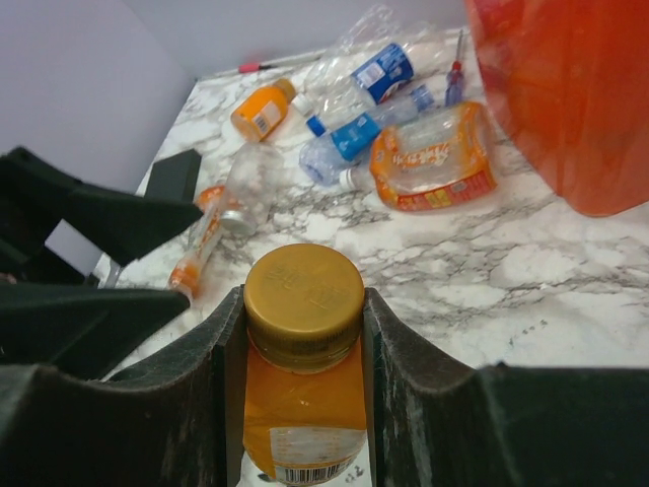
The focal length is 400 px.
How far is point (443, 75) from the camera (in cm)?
57.9
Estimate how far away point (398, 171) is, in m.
0.473
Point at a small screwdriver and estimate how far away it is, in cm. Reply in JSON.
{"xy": [453, 78], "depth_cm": 54.6}
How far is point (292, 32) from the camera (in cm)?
73.5
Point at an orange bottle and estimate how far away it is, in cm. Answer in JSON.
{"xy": [262, 112], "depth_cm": 64.5}
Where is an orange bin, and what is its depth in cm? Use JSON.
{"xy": [564, 63], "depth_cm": 27.9}
